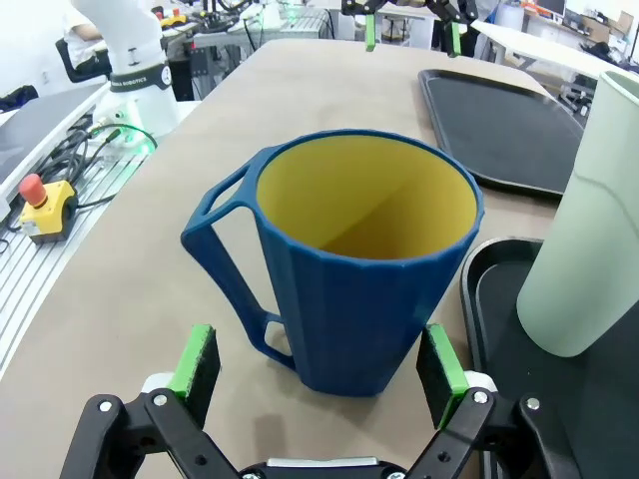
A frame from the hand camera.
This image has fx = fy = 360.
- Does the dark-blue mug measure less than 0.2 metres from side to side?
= yes
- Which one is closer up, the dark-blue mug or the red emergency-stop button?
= dark-blue mug
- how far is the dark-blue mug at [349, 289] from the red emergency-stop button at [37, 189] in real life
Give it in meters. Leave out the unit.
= 0.525
